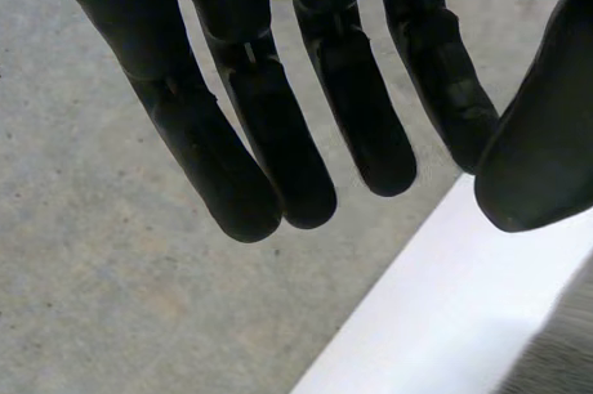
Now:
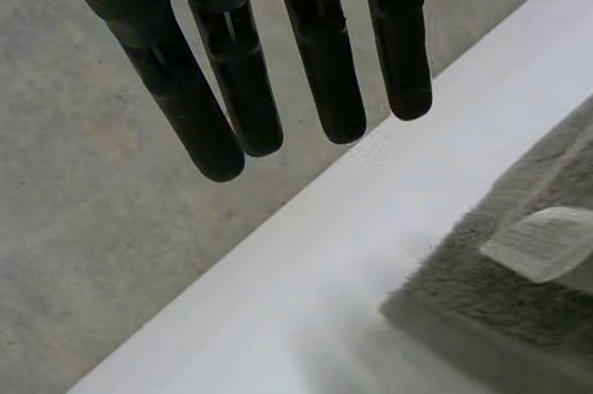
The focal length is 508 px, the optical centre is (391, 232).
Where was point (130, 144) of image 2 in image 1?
[184, 301]
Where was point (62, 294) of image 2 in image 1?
out of view
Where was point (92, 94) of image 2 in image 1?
[143, 261]
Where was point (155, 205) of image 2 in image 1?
[214, 355]
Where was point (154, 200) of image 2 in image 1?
[213, 350]
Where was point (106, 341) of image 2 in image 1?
out of view
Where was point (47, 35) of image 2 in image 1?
[98, 216]
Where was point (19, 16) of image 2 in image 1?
[74, 204]
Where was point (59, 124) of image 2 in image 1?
[117, 295]
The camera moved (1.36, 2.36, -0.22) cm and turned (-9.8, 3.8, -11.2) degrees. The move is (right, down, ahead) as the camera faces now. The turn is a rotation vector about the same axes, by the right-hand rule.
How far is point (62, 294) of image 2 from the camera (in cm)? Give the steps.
Same point in image 1: out of view, so can't triangulate
Estimated depth ≈ 46.4 cm
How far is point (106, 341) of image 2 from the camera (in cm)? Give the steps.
Same point in image 1: out of view, so can't triangulate
Estimated depth ≈ 48.6 cm
